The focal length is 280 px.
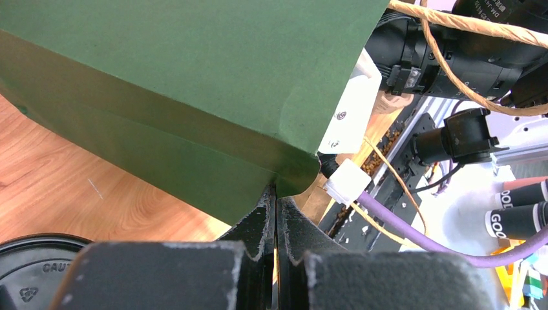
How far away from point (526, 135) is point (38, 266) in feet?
1.80

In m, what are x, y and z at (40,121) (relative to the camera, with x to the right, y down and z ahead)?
(-0.206, -0.032, 0.238)

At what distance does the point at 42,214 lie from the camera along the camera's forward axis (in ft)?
0.78

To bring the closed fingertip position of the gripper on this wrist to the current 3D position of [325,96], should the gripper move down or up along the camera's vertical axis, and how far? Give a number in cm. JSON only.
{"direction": "up", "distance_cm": 4.1}

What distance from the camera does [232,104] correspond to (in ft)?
0.37

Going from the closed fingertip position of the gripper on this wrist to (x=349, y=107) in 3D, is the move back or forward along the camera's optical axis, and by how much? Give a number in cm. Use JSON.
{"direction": "back", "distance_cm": 1.9}

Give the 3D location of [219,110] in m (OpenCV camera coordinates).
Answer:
(-0.025, -0.020, 0.115)

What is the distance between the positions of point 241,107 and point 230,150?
2.7cm

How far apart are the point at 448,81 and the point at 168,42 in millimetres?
169

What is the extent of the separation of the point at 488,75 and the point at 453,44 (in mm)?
29

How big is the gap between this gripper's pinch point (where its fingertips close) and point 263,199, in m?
0.03

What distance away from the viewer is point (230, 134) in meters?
0.12

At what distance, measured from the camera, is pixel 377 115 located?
0.52m

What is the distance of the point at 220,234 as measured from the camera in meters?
0.32

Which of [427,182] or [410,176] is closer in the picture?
[410,176]

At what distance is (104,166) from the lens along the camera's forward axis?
0.27 m

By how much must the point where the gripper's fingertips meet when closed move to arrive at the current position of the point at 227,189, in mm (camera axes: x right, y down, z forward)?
(-29, 1, 14)

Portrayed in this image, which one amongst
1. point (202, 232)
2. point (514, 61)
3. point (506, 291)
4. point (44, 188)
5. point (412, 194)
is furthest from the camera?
point (506, 291)

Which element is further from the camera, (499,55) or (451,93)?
(451,93)

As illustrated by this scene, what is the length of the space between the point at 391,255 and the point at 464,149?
49.6 centimetres

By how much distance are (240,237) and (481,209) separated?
0.78 meters

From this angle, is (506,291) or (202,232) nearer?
(202,232)

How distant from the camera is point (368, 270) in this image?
32 mm

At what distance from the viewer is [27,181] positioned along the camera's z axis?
0.24m

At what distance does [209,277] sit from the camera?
0.03 meters

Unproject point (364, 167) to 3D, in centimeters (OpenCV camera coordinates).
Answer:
(15.1, 1.7, 49.1)

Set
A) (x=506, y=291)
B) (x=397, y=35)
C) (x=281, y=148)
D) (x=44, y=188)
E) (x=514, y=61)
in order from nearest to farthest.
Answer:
(x=281, y=148), (x=514, y=61), (x=397, y=35), (x=44, y=188), (x=506, y=291)
